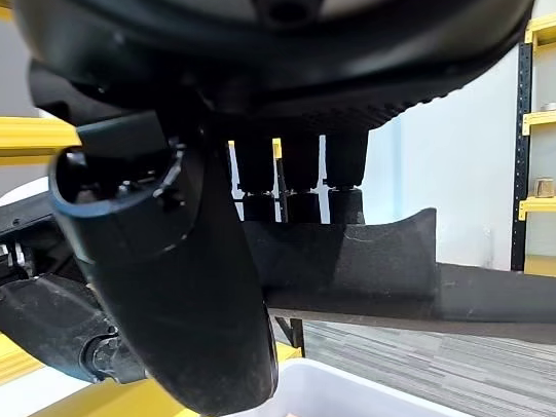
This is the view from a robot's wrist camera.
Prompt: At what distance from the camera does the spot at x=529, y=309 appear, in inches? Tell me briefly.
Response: The camera depth at the spot at x=529, y=309 is 4.4 inches.

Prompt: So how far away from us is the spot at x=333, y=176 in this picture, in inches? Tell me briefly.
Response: The spot at x=333, y=176 is at a depth of 5.2 inches.

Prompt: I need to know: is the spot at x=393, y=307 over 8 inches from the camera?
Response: No

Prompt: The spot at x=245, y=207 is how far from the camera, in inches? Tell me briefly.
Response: The spot at x=245, y=207 sits 5.5 inches from the camera.

